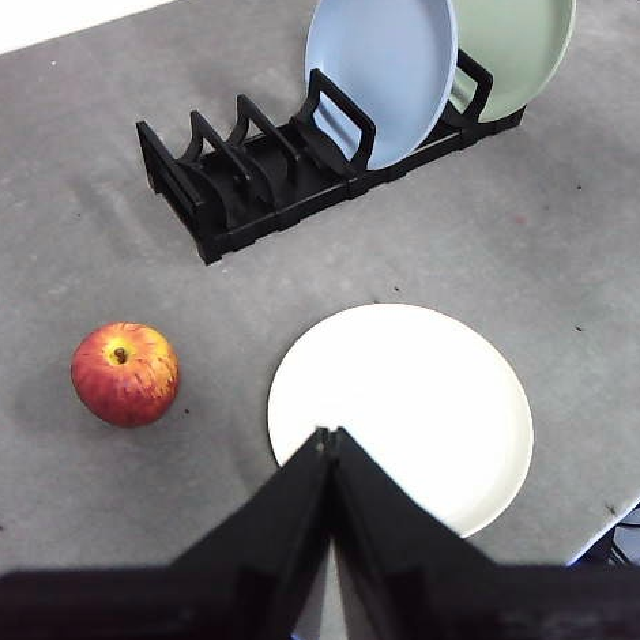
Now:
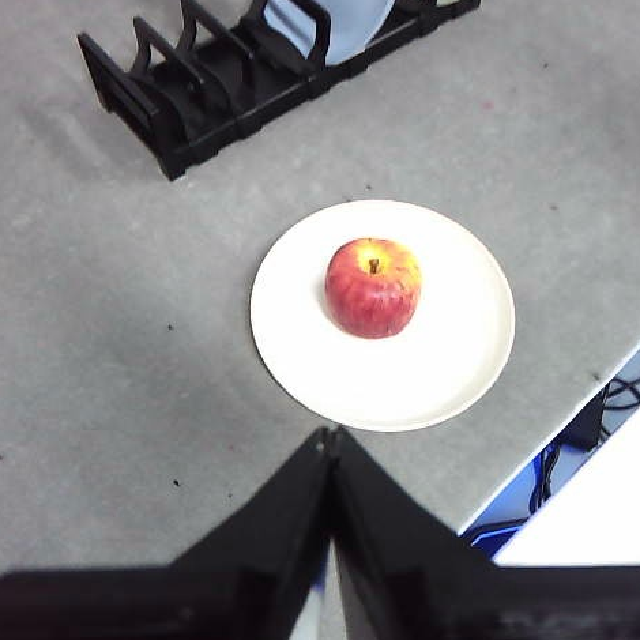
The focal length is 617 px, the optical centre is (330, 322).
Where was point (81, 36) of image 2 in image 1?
[139, 123]
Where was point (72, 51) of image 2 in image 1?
[130, 132]
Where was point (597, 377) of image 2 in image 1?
[613, 511]
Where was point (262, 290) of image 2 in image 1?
[282, 381]
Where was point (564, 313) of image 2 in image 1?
[583, 439]
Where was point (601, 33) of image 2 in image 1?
[635, 161]
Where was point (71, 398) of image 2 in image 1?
[80, 474]
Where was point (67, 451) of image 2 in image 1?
[68, 529]
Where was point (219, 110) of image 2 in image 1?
[261, 203]
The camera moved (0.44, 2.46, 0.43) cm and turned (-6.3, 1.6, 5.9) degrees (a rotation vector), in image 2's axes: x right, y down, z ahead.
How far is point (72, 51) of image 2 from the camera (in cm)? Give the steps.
In image 1: (130, 132)
Lens distortion: small
Corrected for the turn = (130, 132) rotated by (6.3, -1.6, -5.9) degrees = (79, 77)
Shift in y = 77 - 51 = 26 px
Pixels from centre = 77 - 322 = -245 px
Depth = (focal length × move down - pixels from centre × move ahead) / shift = (617 × 2.46 - (-245) × 0.43) / 26 = (1517.82 - (-105.35)) / 26 = 1623.17 / 26 = 62.4 cm
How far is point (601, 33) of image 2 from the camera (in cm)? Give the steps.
In image 1: (635, 161)
Lens distortion: small
Corrected for the turn = (635, 161) rotated by (6.3, -1.6, -5.9) degrees = (603, 58)
Shift in y = 58 - 33 = 25 px
Pixels from centre = 58 - 322 = -264 px
Depth = (focal length × move down - pixels from centre × move ahead) / shift = (617 × 2.46 - (-264) × 0.43) / 25 = (1517.82 - (-113.52)) / 25 = 1631.34 / 25 = 65.3 cm
